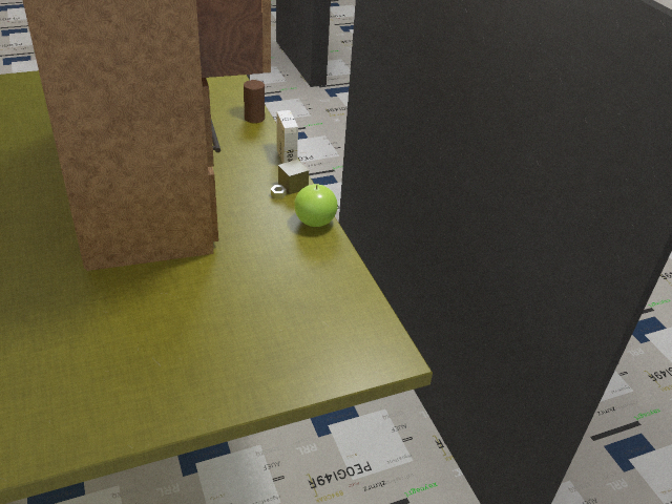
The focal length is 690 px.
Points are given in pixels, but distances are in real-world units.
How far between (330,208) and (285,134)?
0.744 feet

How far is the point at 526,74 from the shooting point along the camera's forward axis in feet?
4.08

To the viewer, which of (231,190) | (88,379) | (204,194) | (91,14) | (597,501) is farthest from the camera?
(597,501)

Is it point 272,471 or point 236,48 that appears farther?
point 272,471

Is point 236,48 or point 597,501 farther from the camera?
point 597,501

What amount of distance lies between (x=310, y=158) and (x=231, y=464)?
4.953ft

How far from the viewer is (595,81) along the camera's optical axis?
1.08 metres

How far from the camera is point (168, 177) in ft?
3.52

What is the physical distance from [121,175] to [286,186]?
1.214ft

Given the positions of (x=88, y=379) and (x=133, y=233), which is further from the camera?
(x=133, y=233)

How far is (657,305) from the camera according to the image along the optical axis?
7.768ft

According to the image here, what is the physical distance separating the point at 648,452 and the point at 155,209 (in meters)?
1.52

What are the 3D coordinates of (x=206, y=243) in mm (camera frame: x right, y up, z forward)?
(-219, 15, 1174)

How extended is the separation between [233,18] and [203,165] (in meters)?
0.23

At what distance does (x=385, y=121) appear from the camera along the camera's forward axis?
6.061ft

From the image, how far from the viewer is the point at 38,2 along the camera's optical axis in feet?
2.83

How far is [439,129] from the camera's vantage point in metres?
1.58

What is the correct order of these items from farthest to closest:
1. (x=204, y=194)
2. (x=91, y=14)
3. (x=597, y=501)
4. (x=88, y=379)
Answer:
(x=597, y=501) → (x=204, y=194) → (x=88, y=379) → (x=91, y=14)

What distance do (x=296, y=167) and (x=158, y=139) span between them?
36.2 centimetres

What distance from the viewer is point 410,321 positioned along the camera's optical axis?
1.95 m

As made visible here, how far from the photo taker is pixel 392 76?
1.76 metres

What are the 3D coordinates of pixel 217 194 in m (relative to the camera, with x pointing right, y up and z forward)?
(-0.226, 0.109, 1.327)

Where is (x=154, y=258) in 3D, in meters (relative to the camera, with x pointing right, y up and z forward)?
(-0.304, -0.011, 1.165)
